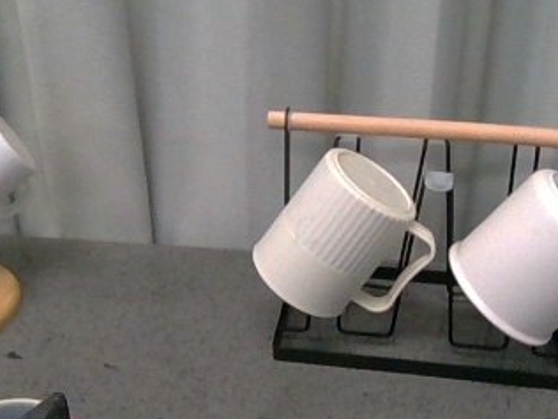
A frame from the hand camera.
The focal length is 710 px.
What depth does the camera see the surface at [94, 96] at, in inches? 24.4 inches from the camera.
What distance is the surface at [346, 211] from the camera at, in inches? Roughly 18.0 inches from the viewpoint.
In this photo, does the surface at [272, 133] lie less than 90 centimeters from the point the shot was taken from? Yes
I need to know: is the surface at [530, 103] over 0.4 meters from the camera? Yes
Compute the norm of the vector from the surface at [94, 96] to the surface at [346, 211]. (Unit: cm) Estimated: 28.0 centimeters.
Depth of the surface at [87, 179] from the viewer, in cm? It's about 66.9 centimeters away.
